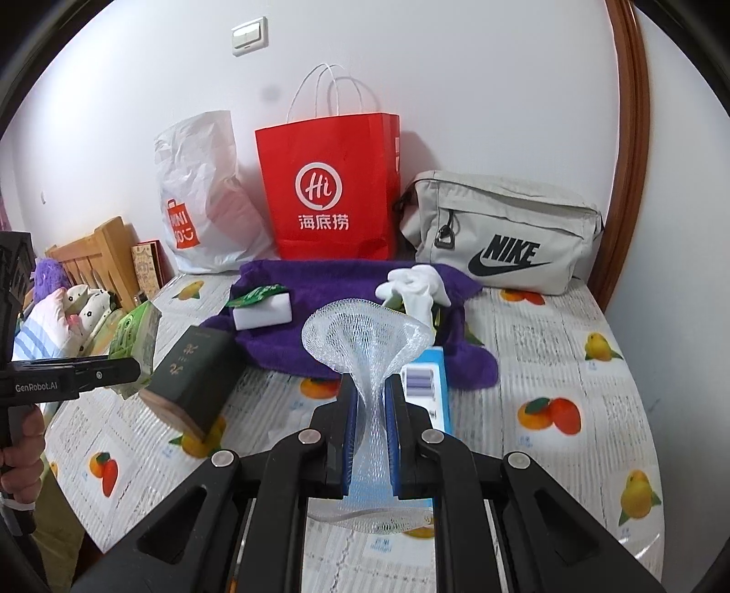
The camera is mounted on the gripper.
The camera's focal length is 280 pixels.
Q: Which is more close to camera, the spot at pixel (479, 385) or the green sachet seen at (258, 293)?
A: The spot at pixel (479, 385) is closer.
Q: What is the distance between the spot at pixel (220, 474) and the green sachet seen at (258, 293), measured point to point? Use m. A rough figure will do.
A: 0.35 meters
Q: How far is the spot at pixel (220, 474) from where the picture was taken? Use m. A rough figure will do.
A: About 0.06 meters from the camera.
